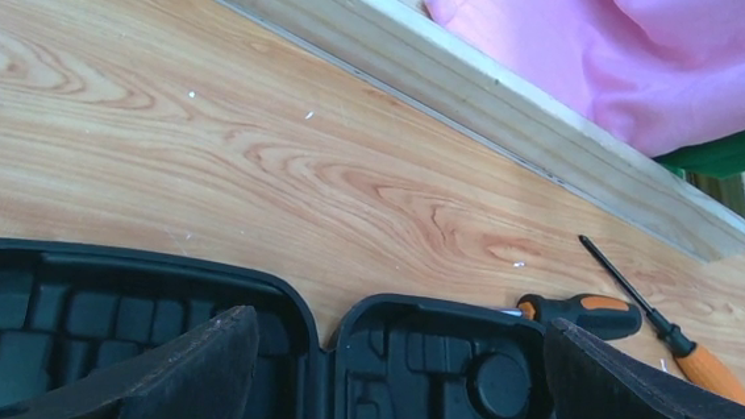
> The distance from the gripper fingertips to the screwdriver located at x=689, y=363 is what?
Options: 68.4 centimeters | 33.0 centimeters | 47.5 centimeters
33.0 centimeters
